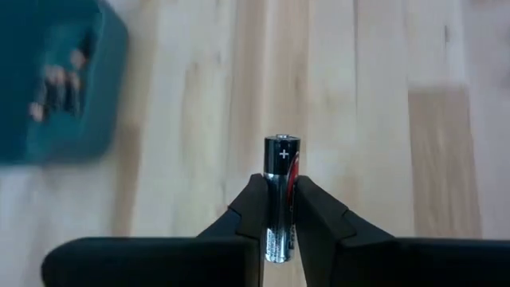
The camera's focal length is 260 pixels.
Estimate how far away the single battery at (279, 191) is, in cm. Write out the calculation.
Real span ~ 4.7 cm
Opposite edges: (277, 262), (282, 135)
Span in pixels = sqrt((282 - 277)**2 + (262 - 135)**2) = 127 px
Depth = focal length * real span / span in pixels = 260 * 4.7 / 127 = 9.6 cm
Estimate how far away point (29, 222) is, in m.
0.289
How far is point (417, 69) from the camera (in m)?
0.224
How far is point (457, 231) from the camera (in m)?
0.197
